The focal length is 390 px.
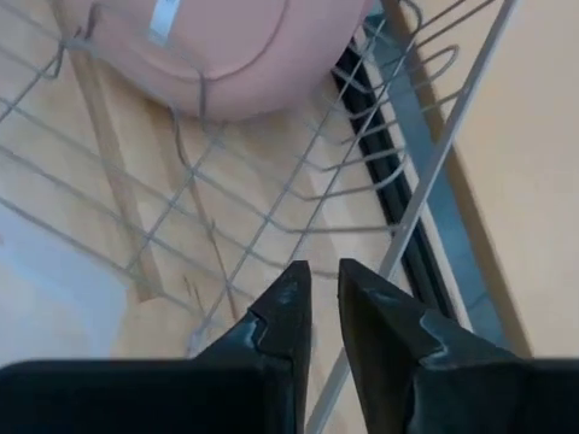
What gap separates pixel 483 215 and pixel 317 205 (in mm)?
162

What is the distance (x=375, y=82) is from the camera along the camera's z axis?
33.7 cm

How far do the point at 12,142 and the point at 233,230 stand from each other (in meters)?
0.16

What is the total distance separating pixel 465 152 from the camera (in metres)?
0.37

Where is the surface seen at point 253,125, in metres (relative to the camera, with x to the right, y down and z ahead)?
(-0.029, -0.074, 0.315)

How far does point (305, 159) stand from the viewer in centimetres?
32.0

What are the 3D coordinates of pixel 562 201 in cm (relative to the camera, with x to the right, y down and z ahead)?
(27.9, -1.5, 40.1)

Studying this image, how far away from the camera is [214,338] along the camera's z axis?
28.0cm

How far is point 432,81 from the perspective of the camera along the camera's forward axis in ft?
1.20

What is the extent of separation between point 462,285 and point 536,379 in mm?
345

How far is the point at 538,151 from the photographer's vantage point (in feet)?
1.32

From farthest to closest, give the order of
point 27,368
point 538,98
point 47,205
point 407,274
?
point 538,98 > point 407,274 > point 47,205 > point 27,368

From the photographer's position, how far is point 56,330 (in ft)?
0.82

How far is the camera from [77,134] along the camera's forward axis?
275 millimetres

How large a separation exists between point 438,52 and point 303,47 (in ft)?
0.61

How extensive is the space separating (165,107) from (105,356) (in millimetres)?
183

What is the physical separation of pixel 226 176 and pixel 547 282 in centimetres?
31.8

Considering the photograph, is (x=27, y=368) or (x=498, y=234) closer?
(x=27, y=368)

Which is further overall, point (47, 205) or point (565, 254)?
point (565, 254)

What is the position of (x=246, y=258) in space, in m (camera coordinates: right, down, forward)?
(-0.033, 0.031, 0.296)

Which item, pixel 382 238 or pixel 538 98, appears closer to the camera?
pixel 382 238

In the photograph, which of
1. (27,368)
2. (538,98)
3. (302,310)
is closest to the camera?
(27,368)

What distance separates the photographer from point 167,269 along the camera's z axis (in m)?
0.28
